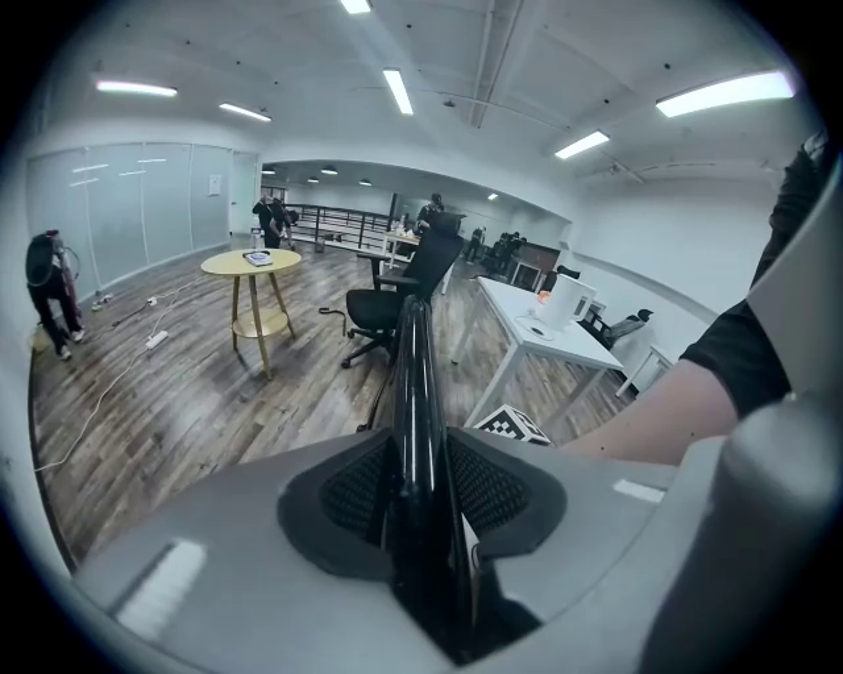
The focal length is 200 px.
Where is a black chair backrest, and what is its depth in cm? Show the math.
Pixel: (437, 252)
Endpoints: (419, 281), (448, 233)
Span in the image = sqrt((448 - 419)^2 + (281 - 233)^2) = 56 px
Real span: about 39.0 cm
Depth = focal length * real span / span in the image = 200 * 39.0 / 56 = 139.3 cm
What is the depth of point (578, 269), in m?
3.535
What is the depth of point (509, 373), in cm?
78.7
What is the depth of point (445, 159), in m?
3.381
